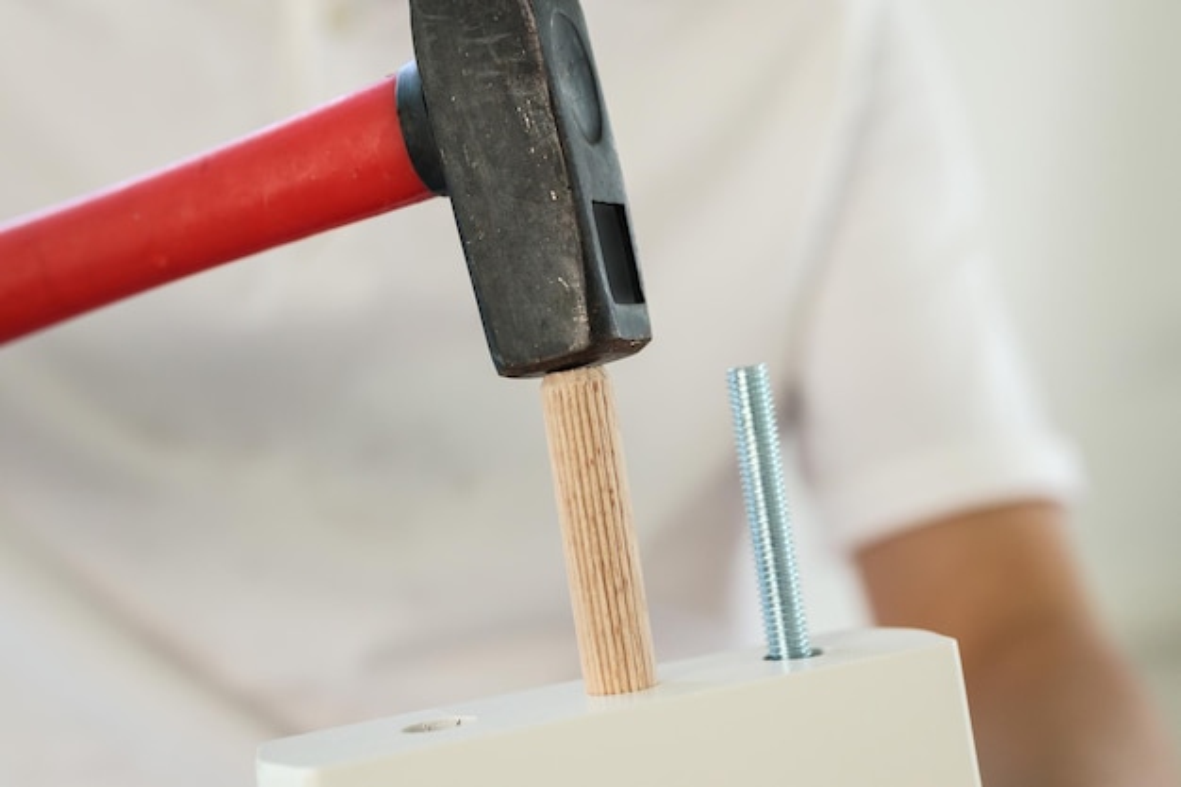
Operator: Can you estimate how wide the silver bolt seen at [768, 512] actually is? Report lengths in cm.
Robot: 0.5
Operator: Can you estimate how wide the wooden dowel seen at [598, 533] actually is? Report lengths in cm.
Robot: 1.0
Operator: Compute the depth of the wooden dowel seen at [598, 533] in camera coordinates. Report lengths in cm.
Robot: 28.7
